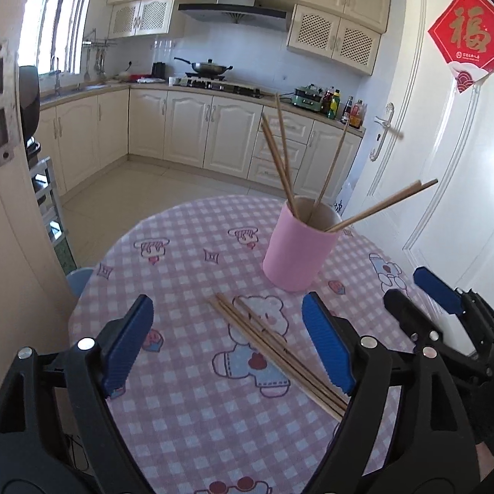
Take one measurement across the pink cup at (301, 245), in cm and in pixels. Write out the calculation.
Actual size ≈ 10.8 cm
Edges: (284, 289), (314, 213)
Size in the image = √((314 − 284)² + (289 − 213)²) = 82 px
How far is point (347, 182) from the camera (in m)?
1.242
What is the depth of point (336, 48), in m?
1.275
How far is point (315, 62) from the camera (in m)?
1.572
